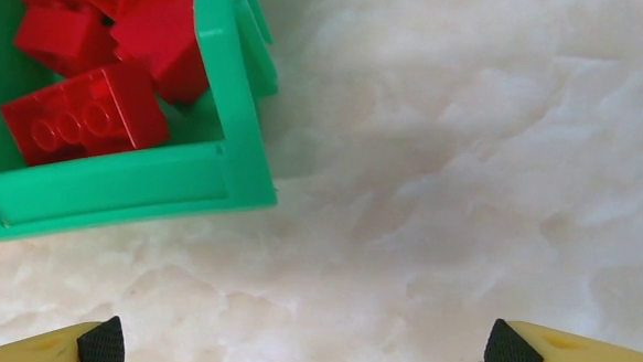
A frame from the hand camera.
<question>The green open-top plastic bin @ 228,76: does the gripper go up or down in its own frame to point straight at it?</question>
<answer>Up.</answer>
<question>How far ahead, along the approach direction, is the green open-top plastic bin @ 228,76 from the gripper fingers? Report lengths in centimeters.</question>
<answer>5.4 centimeters.</answer>
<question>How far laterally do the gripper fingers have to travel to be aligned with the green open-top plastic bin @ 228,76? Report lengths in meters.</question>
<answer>0.020 meters left.</answer>
